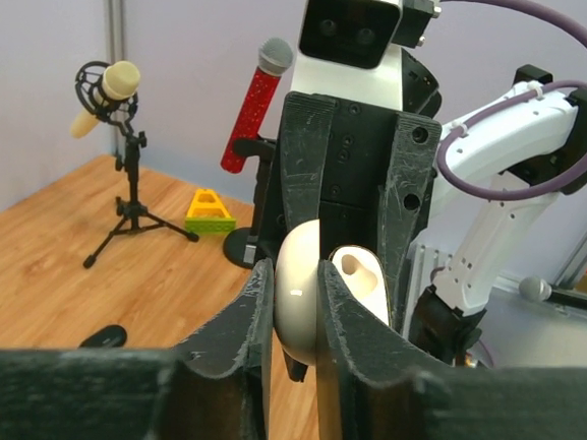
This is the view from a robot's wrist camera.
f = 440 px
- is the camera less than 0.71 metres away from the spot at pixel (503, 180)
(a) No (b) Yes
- b
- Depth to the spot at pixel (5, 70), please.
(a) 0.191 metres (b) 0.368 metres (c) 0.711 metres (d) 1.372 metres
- c
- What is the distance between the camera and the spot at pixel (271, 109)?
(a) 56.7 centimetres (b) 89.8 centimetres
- b
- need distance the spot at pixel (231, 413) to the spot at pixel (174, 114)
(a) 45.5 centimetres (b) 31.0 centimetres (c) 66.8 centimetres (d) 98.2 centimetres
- d
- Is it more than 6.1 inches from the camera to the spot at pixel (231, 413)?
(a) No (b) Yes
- a
